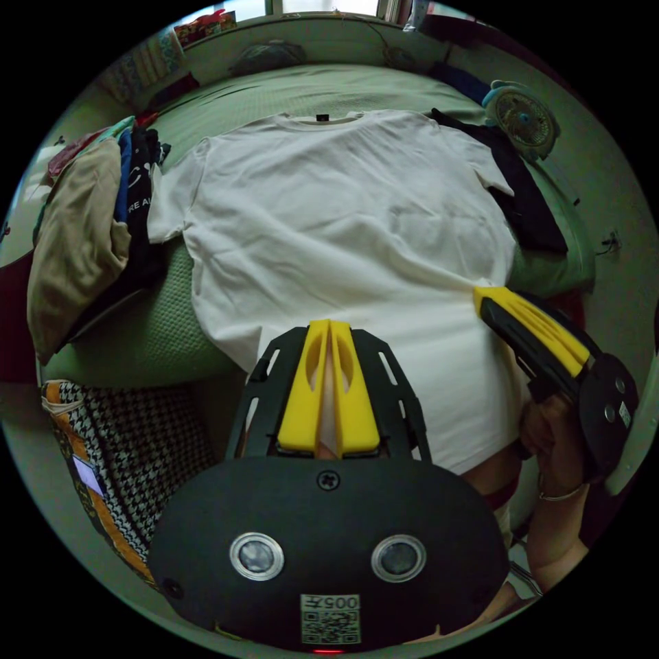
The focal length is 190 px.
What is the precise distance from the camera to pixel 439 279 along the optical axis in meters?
0.21

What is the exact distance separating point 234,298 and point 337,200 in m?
0.17

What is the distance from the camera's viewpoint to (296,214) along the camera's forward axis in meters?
0.21

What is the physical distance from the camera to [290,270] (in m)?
0.20

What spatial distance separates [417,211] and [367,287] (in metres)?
0.13

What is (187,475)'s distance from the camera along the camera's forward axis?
1.422 feet

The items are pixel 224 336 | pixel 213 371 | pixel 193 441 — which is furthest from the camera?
pixel 193 441

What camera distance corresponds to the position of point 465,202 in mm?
217

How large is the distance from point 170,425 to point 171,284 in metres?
0.50

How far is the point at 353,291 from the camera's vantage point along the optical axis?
205mm

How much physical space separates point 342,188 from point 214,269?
195 mm

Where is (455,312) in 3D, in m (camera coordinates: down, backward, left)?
(-0.027, -0.199, -0.144)

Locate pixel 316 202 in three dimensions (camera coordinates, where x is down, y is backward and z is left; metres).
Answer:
(-0.168, -0.210, 0.020)

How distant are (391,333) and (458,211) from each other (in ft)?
0.73

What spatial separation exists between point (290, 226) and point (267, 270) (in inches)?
2.45

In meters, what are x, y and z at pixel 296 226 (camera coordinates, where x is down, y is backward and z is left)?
(-0.131, -0.207, 0.044)

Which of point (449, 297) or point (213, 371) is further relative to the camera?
point (213, 371)

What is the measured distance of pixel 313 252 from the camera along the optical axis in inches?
8.07

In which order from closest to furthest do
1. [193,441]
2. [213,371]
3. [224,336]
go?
1. [224,336]
2. [213,371]
3. [193,441]

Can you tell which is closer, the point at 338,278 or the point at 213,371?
the point at 338,278

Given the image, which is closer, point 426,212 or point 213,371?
point 426,212

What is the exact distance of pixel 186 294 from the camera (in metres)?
0.21

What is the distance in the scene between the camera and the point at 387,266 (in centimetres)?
20.7
